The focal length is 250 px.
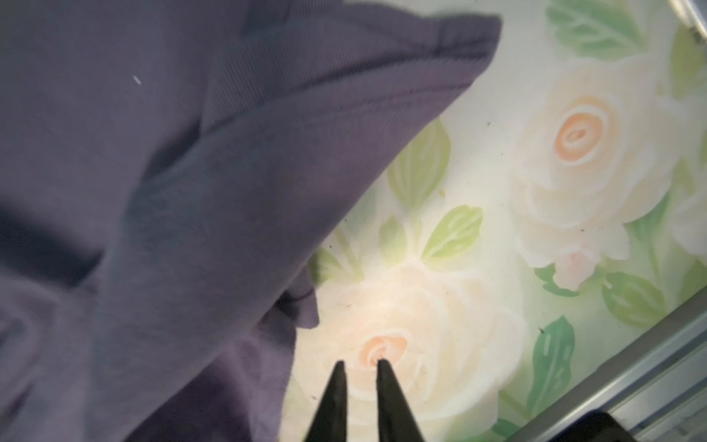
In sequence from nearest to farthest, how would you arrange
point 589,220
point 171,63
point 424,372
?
1. point 171,63
2. point 589,220
3. point 424,372

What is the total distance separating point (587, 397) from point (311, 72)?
9.50 inches

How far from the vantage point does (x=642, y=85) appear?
118mm

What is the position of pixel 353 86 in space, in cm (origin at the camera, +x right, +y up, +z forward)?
(-0.1, 5.4, 10.0)

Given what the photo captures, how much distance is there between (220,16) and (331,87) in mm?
59

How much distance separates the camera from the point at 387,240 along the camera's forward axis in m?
0.137

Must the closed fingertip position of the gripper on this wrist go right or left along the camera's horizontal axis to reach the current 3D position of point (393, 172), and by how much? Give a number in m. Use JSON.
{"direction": "right", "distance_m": 0.020}

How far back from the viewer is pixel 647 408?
0.533 ft

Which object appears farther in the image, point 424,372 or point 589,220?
point 424,372

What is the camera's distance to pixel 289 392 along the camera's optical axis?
16.0 centimetres

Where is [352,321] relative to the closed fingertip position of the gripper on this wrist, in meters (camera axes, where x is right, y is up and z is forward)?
(-0.002, -0.002, 0.054)

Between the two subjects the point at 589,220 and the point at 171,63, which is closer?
the point at 171,63

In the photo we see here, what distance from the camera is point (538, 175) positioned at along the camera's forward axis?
0.128 m

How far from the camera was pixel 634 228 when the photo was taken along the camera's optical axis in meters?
0.135

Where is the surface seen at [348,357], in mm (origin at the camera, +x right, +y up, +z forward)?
(-5, -76, 154)

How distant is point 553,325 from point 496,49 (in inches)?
5.77

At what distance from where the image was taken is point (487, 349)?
15.3 centimetres

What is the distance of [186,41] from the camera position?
10.9 centimetres

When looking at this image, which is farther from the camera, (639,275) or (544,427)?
(544,427)

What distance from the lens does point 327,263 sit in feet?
0.459

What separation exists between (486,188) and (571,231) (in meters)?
0.054

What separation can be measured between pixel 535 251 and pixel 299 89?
0.143 m

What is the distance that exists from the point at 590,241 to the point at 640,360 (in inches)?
3.45

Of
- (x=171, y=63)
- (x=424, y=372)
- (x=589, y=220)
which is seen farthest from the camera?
(x=424, y=372)

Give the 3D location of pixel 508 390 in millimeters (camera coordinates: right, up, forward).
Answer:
(98, -99, 161)

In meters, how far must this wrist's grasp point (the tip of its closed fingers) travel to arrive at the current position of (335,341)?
0.060

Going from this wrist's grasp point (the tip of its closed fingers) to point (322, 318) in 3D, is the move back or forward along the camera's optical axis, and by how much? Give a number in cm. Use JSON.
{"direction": "forward", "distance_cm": 5.4}
